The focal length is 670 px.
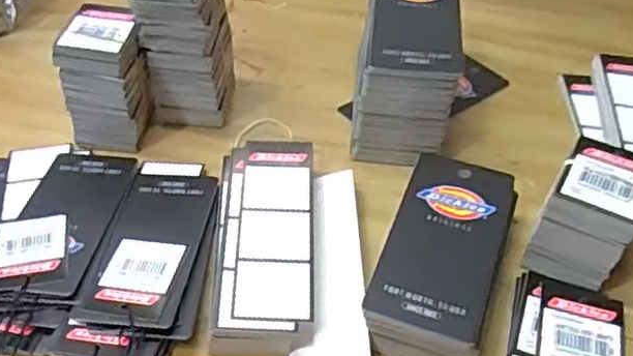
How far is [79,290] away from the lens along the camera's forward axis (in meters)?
0.306

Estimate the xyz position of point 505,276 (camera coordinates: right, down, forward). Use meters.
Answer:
(0.094, 0.050, 0.344)

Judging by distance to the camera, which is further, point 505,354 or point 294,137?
point 294,137

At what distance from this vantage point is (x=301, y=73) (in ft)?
1.533

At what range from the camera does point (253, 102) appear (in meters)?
0.438

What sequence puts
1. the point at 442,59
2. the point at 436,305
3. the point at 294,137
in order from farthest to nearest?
the point at 294,137
the point at 442,59
the point at 436,305

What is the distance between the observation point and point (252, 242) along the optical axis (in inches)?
12.94

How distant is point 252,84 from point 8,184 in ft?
0.556

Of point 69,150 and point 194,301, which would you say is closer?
point 194,301

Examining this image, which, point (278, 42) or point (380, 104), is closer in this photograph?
point (380, 104)

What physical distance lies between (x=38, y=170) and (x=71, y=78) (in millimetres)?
56

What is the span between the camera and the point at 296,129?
419mm

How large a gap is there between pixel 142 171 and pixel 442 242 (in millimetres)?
173

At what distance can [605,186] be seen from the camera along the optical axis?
1.071ft

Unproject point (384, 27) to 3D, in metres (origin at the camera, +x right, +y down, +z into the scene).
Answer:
(0.037, -0.084, 0.394)

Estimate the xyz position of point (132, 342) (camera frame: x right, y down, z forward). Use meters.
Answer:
(-0.083, 0.074, 0.292)

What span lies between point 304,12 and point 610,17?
221 millimetres

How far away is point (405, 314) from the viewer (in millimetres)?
295

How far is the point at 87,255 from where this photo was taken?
0.323 metres

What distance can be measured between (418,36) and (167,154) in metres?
0.158

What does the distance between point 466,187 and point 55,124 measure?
253 millimetres

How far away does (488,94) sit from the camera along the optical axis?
45.8 centimetres

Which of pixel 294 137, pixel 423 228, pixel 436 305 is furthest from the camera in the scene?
pixel 294 137
